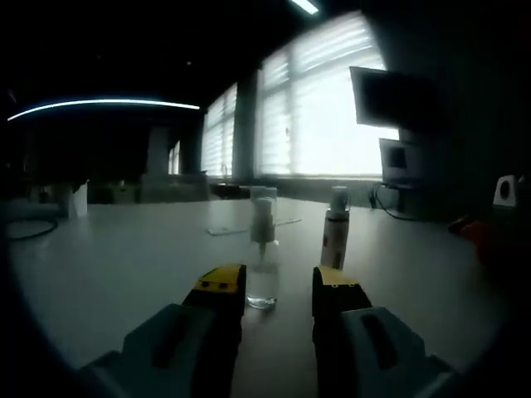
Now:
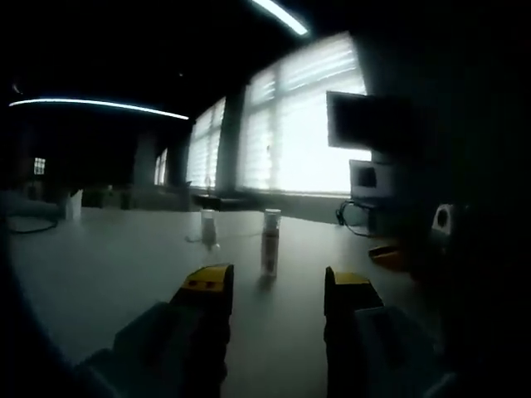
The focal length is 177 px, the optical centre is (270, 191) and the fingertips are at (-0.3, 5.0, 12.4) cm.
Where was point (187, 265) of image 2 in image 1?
[205, 259]
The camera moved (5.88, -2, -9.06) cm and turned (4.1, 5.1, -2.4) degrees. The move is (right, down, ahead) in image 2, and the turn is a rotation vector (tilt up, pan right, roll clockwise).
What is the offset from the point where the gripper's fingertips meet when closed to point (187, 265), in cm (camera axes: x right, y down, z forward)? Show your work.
Match in image 1: (205, 259)
Lens distortion: too large to triangulate
Depth by eye ≈ 29.6 cm
Right of the camera ≈ -16.3 cm
Down from the camera ≈ 14.5 cm
From the fingertips = (right, down, depth) − fingertips = (-16.3, 14.5, 29.6) − (-0.3, 5.0, 12.4) = (-16.0, 9.5, 17.2) cm
Between the fingers? no
